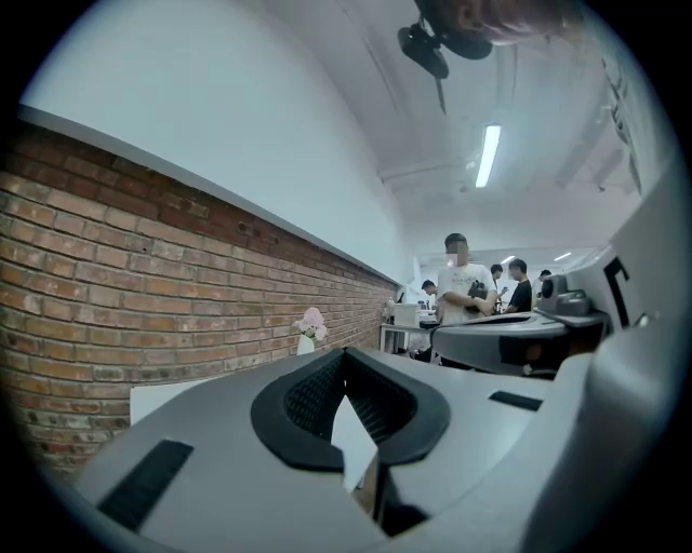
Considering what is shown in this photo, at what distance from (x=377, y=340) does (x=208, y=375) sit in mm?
2012

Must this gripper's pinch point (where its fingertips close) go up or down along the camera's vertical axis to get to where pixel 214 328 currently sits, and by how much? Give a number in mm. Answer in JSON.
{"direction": "down", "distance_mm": 161}

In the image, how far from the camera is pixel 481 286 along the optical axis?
90.3 centimetres

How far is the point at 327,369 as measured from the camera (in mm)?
85

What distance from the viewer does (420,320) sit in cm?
211.8

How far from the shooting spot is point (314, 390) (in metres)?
0.074

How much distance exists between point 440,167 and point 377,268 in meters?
1.567

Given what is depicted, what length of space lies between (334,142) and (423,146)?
65.74 inches

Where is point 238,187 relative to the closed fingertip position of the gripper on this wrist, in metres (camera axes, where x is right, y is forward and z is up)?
(-0.370, 0.356, 0.346)

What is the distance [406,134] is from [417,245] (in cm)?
221.7

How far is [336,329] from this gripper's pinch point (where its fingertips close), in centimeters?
119.2

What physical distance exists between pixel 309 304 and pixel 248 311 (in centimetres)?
40.3

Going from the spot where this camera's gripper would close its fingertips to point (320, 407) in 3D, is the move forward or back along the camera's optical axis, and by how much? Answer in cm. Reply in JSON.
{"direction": "back", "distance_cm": 3.4}

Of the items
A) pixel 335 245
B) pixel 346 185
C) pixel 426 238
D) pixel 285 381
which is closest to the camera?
pixel 285 381

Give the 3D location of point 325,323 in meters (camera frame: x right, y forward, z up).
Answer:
(-0.125, 1.114, -0.365)

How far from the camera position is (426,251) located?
325.6 cm

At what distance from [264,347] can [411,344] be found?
3.595m

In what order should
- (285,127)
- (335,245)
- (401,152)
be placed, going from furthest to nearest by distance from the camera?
(401,152), (335,245), (285,127)

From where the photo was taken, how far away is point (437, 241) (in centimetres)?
314.9

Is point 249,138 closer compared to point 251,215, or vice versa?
point 249,138

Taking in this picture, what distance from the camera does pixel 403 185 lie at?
2626mm

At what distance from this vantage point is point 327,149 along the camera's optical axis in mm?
944

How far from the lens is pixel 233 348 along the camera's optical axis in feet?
1.806

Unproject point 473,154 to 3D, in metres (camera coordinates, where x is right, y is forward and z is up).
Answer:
(1.585, 1.413, 1.439)

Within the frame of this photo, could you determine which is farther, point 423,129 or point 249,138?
point 423,129

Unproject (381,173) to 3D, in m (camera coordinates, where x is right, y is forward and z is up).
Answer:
(0.516, 2.009, 1.363)

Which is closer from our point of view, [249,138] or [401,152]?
[249,138]
